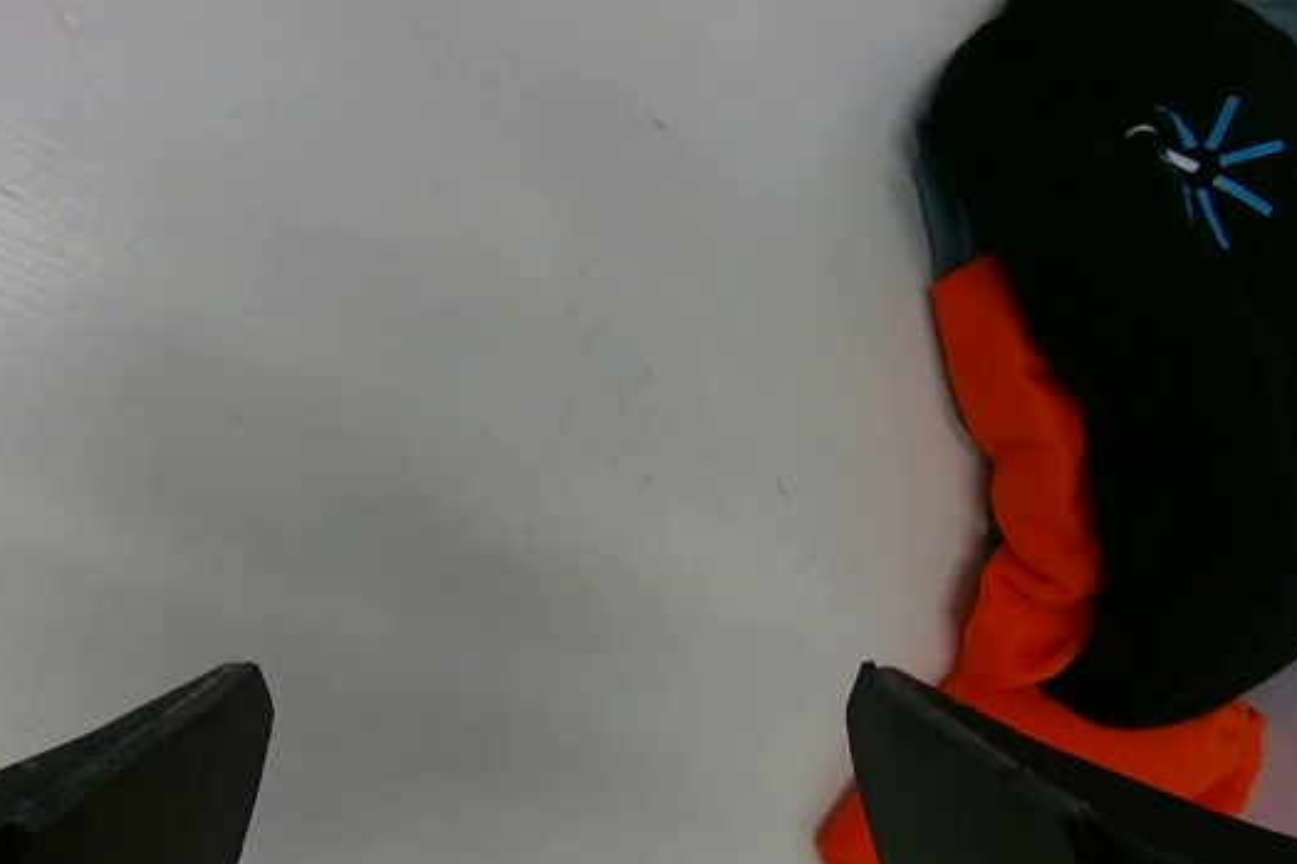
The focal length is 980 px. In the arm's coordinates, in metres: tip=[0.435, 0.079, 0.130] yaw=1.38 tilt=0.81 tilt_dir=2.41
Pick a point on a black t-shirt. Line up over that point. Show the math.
Black t-shirt: at (1144, 147)
Spot straight below the gripper: (332, 551)
Offset right in the picture ≈ 0.240 m
Offset up in the picture ≈ 0.112 m
Picture right, in the arm's axes = (cos(yaw), sin(yaw)) = (cos(1.38), sin(1.38)) = (0.190, 0.982)
Picture up, in the arm's axes = (-sin(yaw), cos(yaw)) = (-0.982, 0.190)
Move = offset right × picture right + offset up × picture up = 0.240 × (0.190, 0.982) + 0.112 × (-0.982, 0.190) = (-0.064, 0.257) m
Goal = tip + move = (0.435, 0.079) + (-0.064, 0.257) = (0.371, 0.336) m
Distance to move = √((-0.064)² + 0.257²) = 0.265 m
Lined up before the move (within 0.02 m)? 0.265 ≥ 0.02, so no
